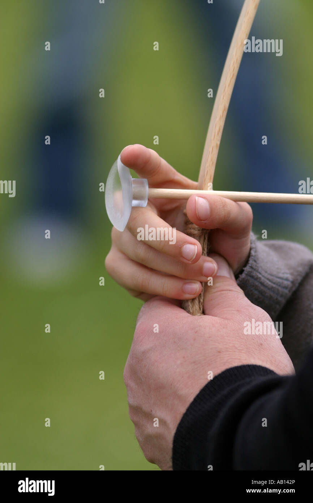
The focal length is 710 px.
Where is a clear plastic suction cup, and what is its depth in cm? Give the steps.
Position in the image: (123, 194)
Edges: (119, 155), (120, 229)
Size in the image = √((120 − 119)² + (229 − 155)²) = 74 px
Actual size ≈ 4.4 cm
Distance = focal length × actual size / size in the image = 710 × 4.4 / 74 = 42.2 cm
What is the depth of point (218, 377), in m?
0.358
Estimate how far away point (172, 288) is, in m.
0.438
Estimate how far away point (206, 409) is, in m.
0.350
